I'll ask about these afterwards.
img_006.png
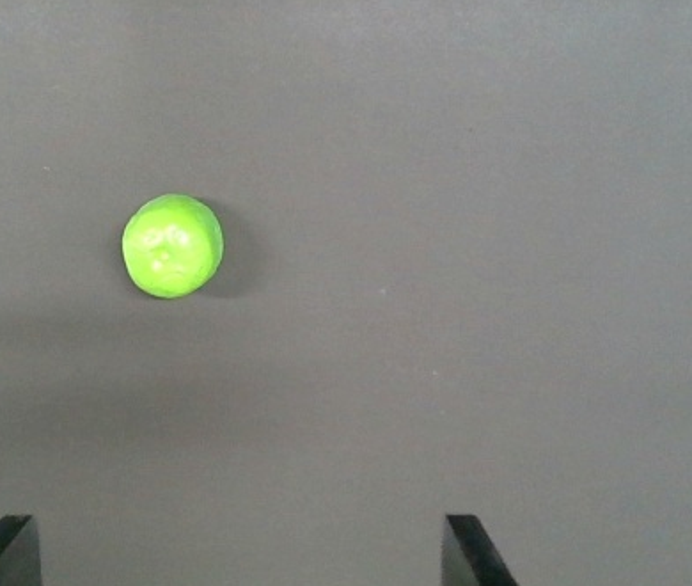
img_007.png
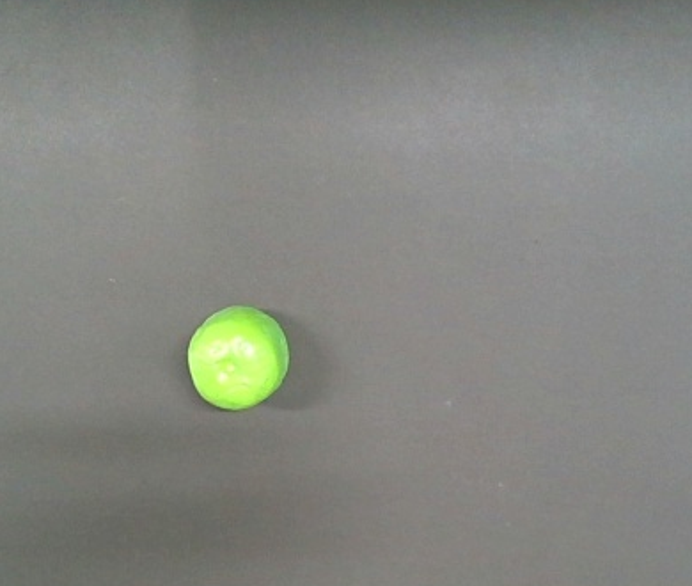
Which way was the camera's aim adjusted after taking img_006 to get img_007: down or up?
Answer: Up
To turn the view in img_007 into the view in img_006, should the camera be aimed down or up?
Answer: Down
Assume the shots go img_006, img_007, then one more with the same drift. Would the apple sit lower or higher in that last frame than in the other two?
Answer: Lower
